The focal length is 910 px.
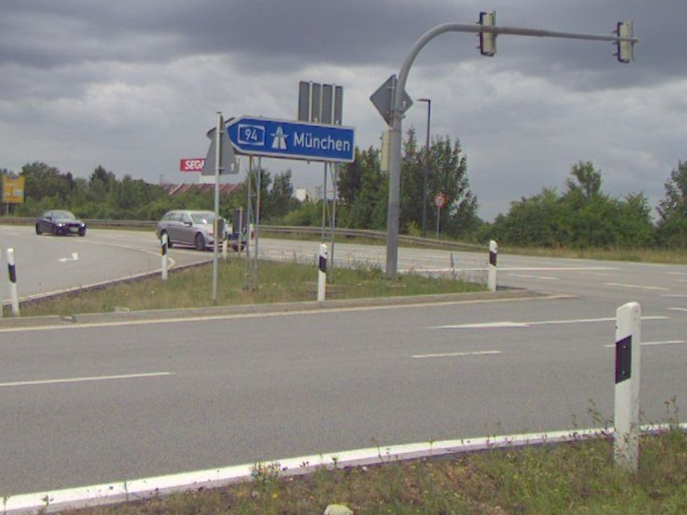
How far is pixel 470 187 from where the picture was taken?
5286 cm

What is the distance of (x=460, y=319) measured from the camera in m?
13.9

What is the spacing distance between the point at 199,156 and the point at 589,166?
35510 millimetres

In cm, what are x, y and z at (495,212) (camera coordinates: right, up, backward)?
(747, 224, -4943)

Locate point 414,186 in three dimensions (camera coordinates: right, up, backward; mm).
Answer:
(3777, 3841, -53164)

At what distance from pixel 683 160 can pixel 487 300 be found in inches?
1351

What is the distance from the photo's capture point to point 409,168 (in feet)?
178

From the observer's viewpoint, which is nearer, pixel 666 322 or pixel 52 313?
pixel 52 313

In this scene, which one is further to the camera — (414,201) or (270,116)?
(414,201)

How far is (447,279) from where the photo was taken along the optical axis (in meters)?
20.2

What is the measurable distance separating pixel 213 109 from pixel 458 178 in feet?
125

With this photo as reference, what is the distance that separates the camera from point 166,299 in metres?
16.1

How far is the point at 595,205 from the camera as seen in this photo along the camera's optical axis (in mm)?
48093

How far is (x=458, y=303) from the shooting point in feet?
52.3

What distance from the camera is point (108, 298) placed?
1422cm

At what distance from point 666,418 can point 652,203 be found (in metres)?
42.0

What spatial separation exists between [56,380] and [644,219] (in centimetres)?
4280

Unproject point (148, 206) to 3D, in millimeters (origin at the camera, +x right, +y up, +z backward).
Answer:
(-16611, 4160, -76437)

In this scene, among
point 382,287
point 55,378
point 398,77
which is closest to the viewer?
point 55,378

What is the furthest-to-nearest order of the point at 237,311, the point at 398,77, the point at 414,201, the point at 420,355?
the point at 414,201 > the point at 398,77 > the point at 237,311 > the point at 420,355

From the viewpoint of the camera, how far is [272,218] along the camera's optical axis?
2196 inches

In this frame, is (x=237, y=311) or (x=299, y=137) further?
(x=299, y=137)

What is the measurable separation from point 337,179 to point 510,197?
13827mm
